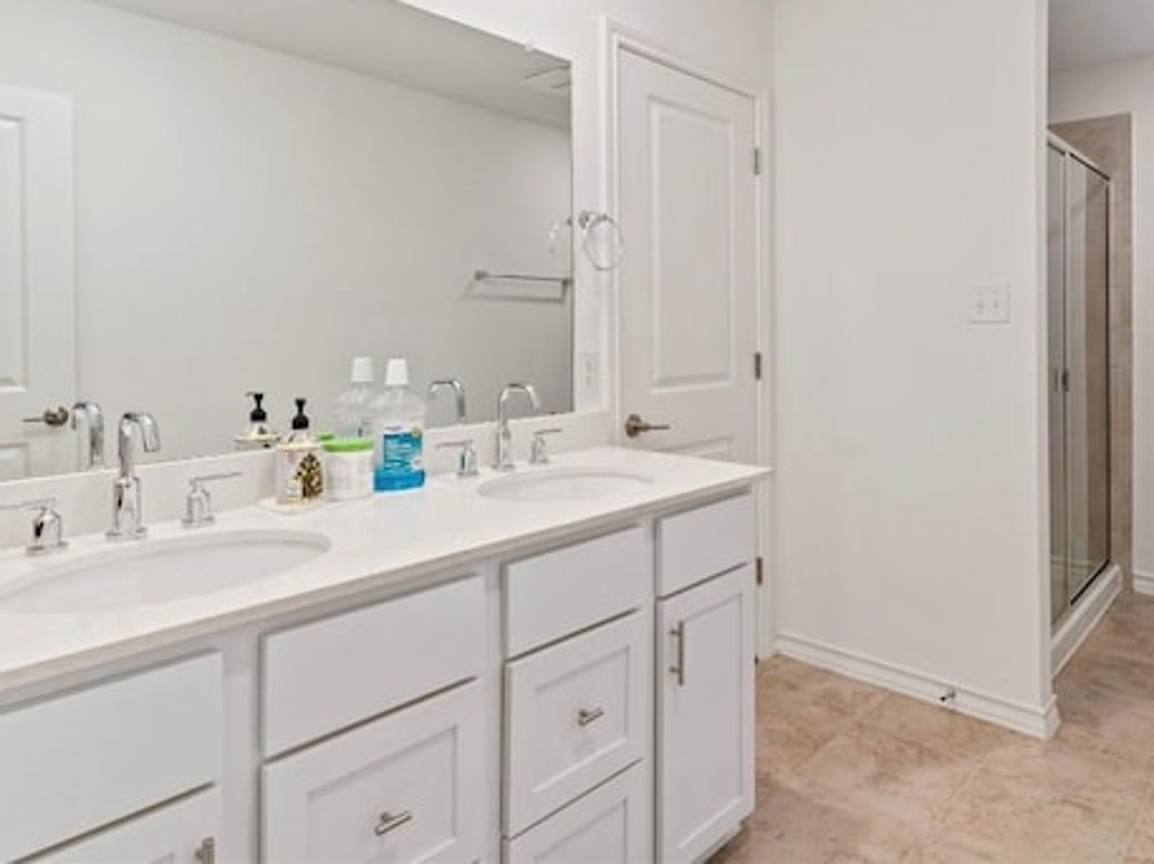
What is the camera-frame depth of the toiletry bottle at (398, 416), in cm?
167.9
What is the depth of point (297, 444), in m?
1.49
